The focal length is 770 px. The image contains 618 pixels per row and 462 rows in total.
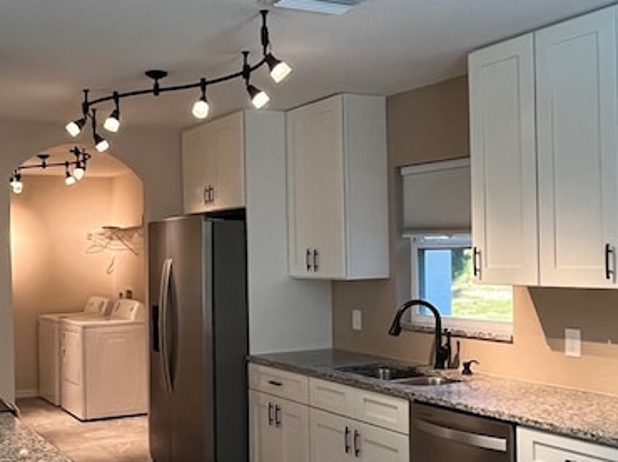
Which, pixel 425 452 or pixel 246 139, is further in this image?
pixel 246 139

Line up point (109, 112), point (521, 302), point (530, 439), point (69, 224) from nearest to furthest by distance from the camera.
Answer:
point (530, 439), point (521, 302), point (109, 112), point (69, 224)

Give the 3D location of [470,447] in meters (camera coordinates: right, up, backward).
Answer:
(0.63, -0.86, -3.08)

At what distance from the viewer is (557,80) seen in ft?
10.3

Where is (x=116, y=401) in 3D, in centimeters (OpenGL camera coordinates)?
(-180, -159, -698)

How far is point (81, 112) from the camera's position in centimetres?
469

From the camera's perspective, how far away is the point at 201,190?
5.32m

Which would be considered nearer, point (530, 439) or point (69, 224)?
point (530, 439)

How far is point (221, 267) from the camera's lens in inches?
186

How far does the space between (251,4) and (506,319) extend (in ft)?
6.73

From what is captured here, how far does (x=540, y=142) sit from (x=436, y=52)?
26.3 inches

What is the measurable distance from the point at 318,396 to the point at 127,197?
4510mm

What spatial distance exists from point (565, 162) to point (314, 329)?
2.33 meters

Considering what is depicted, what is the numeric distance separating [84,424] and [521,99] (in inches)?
198

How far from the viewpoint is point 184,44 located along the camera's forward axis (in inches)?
128

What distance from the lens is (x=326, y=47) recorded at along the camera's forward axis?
337 centimetres

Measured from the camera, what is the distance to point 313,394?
163 inches

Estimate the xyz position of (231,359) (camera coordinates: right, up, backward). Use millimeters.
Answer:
(-483, -797, -4716)

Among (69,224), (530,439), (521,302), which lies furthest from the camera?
(69,224)

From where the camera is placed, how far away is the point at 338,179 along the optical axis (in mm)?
4457

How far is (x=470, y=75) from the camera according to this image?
3509 mm

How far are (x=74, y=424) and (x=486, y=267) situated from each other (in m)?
4.64

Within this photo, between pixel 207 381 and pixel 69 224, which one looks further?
pixel 69 224
